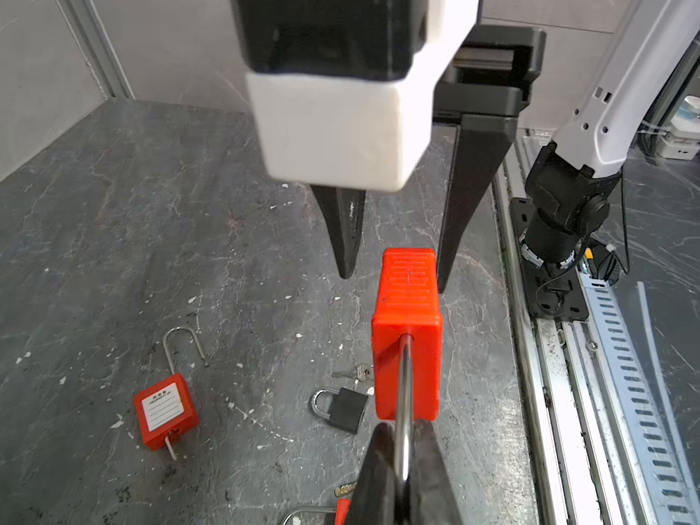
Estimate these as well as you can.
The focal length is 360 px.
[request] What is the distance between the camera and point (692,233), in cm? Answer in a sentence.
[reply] From where the picture was taken, point (692,233) is about 47.2 cm away.
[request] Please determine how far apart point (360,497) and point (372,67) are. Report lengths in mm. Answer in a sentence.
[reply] The distance separating point (360,497) and point (372,67) is roughly 73 mm.
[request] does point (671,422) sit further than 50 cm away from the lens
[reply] No
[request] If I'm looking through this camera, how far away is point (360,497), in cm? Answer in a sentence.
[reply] The range from the camera to point (360,497) is 7.2 cm.
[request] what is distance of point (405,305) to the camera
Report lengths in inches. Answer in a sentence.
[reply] Point (405,305) appears at a camera distance of 4.3 in.
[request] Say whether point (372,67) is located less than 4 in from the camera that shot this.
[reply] Yes
